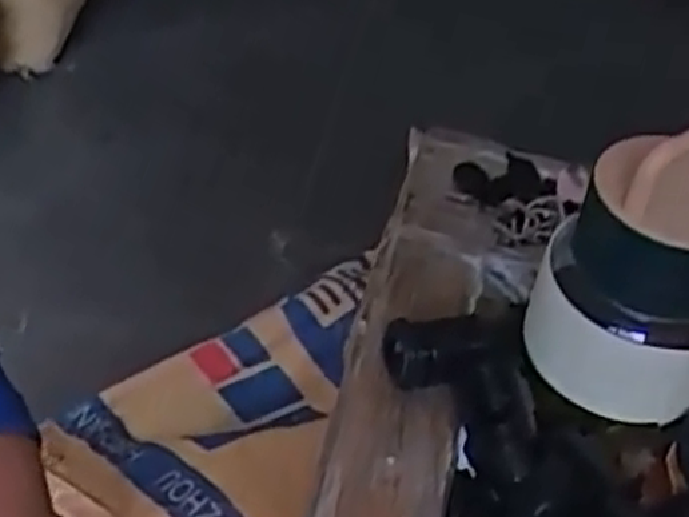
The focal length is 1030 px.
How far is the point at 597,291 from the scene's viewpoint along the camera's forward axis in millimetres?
366

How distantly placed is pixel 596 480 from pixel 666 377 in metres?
0.045

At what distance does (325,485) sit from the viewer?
36.4 centimetres

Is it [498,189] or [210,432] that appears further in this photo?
[210,432]

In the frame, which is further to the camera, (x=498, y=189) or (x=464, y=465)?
(x=498, y=189)

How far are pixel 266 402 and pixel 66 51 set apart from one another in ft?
4.063

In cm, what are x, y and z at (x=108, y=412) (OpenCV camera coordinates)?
(-23.4, 15.2, 103.7)

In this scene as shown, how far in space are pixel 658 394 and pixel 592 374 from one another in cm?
2.5

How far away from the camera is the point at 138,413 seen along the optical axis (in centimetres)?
103.2

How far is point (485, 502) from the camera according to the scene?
1.227 ft

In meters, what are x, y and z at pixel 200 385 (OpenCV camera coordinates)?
(-0.142, 0.126, 1.032)

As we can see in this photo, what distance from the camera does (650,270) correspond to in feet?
1.163

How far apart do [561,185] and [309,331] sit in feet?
1.966

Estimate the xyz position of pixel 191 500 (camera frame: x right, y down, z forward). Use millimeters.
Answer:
(-134, 213, 915)

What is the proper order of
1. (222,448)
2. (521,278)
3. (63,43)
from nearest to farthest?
1. (521,278)
2. (222,448)
3. (63,43)

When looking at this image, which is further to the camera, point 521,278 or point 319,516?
point 521,278

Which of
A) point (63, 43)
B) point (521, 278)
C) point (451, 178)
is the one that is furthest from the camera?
point (63, 43)

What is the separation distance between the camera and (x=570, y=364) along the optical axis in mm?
378

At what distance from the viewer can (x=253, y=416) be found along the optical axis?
107.2 cm

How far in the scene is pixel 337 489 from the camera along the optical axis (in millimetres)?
363

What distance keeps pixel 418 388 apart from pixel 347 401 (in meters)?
0.028

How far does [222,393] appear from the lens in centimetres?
107.2

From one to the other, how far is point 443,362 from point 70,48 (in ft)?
5.958
